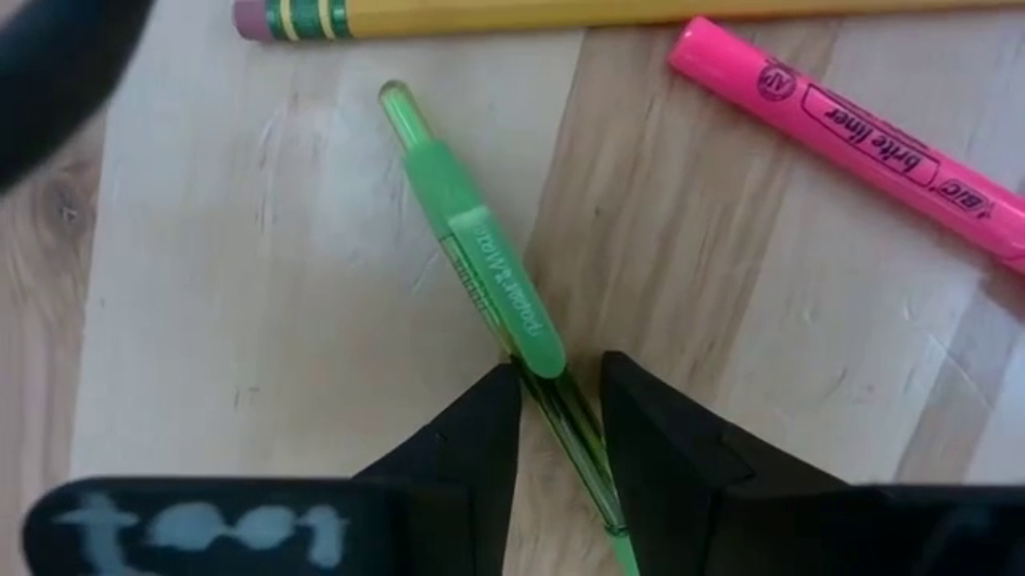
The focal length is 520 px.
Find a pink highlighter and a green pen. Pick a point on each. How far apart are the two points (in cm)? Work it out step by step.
Pink highlighter: at (848, 136), depth ≈ 8.1 cm
Green pen: at (479, 274), depth ≈ 8.0 cm
Offset across the image ≈ 6.2 cm
Depth offset = 8.1 − 8.0 = 0.1 cm
Distance = √(offset across the image² + depth offset²) = √(6.2² + 0.1²) = 6.2 cm
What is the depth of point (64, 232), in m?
0.09
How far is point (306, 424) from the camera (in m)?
0.09
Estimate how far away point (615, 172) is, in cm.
8.2
